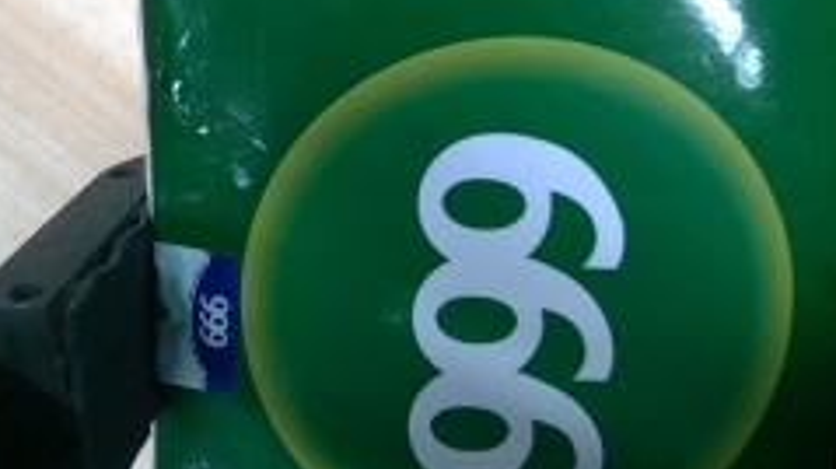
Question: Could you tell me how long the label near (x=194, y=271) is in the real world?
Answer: 1.5 centimetres

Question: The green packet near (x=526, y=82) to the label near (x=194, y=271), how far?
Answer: 3.9 centimetres

